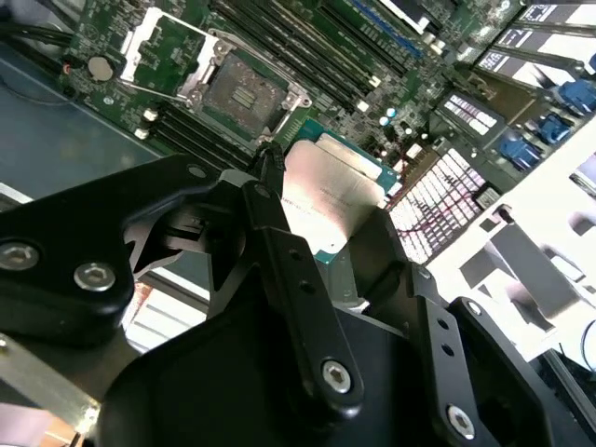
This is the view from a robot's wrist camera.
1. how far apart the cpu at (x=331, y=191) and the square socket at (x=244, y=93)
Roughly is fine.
21 centimeters
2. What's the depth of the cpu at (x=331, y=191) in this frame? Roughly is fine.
15 centimeters
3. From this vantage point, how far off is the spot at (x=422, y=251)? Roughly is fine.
25 centimeters
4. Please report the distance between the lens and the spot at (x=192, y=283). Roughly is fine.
24 centimeters
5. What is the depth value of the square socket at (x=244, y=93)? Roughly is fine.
32 centimeters
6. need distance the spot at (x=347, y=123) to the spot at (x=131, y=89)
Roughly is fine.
20 centimeters
